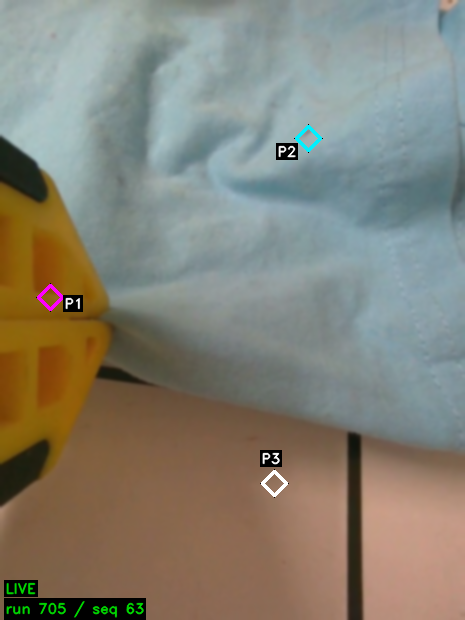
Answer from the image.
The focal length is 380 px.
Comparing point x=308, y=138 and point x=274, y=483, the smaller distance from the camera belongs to point x=274, y=483.
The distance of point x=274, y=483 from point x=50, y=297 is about 0.079m.
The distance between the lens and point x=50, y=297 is 0.065m.
